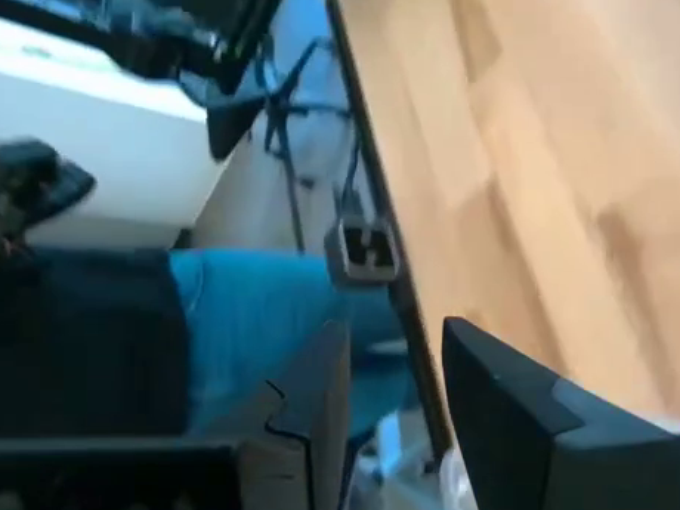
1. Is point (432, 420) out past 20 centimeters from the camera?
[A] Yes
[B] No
[A]
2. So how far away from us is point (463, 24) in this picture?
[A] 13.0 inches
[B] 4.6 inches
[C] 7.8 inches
[A]
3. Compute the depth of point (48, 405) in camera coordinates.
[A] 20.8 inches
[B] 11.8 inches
[A]
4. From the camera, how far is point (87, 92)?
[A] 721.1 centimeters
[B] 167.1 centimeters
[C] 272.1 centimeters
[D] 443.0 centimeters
[C]
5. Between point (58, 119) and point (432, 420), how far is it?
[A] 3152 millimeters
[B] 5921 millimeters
[A]
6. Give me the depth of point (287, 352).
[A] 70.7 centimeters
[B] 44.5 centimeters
[A]
